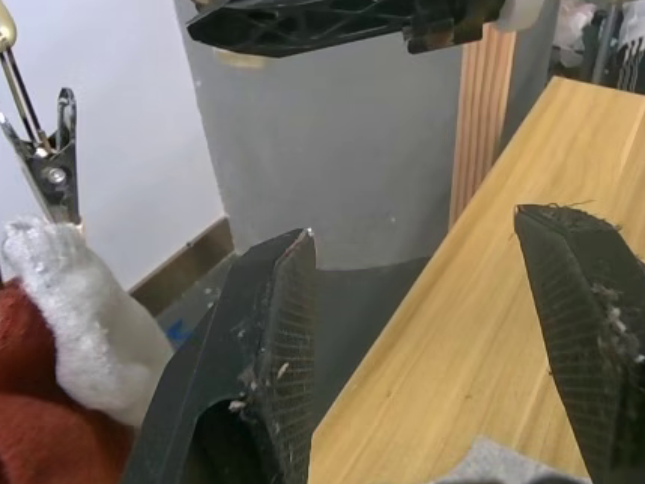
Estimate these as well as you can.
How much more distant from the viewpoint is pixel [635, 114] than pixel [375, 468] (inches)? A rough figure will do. 9 inches
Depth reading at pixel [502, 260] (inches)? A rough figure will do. 17 inches
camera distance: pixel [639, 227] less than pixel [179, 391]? no
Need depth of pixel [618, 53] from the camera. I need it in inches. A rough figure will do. 36 inches
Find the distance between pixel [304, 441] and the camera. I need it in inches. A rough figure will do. 3 inches
